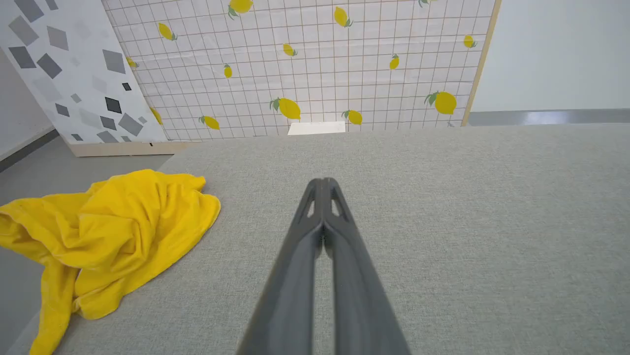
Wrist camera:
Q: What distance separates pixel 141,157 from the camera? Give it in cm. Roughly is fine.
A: approx. 113 cm
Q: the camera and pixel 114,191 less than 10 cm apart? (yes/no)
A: no
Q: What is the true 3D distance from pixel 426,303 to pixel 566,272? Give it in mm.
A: approx. 132 mm
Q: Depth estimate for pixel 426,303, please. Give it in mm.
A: approx. 194 mm
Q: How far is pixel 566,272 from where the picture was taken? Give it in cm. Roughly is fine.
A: approx. 20 cm
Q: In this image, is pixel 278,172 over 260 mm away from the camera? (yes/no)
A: yes
